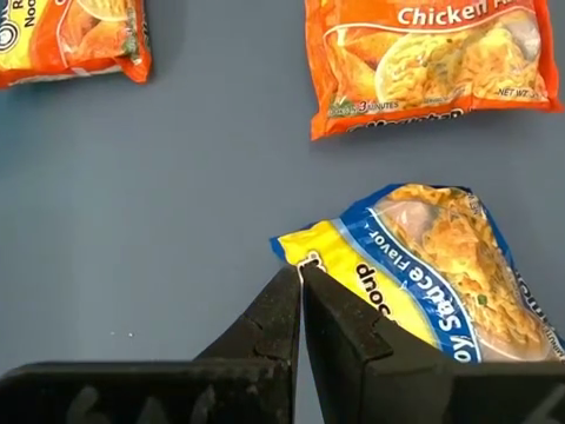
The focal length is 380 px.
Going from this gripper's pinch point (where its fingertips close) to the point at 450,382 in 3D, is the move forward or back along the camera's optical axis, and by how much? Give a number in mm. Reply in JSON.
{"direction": "back", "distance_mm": 73}

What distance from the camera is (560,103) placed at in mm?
231

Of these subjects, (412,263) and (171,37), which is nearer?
(412,263)

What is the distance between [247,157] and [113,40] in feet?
0.399

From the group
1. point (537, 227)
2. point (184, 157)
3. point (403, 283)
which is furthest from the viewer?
point (184, 157)

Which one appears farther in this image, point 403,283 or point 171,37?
point 171,37

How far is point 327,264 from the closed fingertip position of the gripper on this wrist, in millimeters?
92

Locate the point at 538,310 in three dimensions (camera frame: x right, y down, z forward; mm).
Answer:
(127, 49, 194)

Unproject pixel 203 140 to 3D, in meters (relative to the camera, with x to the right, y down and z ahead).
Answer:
(-0.053, -0.047, 0.253)

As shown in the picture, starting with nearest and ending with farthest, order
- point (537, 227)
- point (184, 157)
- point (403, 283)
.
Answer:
point (403, 283) < point (537, 227) < point (184, 157)

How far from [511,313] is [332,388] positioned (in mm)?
142

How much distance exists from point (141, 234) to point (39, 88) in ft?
0.484

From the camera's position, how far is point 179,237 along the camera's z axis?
239 millimetres

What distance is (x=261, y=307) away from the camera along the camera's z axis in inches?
3.04

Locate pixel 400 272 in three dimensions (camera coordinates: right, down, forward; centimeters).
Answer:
(5.8, 3.0, 19.1)

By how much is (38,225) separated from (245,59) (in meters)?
0.183

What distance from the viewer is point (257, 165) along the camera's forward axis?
244mm

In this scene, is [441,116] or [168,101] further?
[168,101]

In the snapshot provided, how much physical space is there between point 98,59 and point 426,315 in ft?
0.840

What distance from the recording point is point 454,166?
22.9cm

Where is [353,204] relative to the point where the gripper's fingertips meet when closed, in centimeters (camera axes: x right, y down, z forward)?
(3.5, -2.4, 11.2)

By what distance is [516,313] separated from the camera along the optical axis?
18.0 centimetres

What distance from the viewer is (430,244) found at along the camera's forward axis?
194 mm

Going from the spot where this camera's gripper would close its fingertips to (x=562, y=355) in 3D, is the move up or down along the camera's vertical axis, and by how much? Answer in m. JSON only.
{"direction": "down", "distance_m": 0.046}

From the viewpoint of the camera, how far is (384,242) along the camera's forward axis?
0.197 metres

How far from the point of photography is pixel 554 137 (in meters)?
0.226

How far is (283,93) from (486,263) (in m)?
0.157
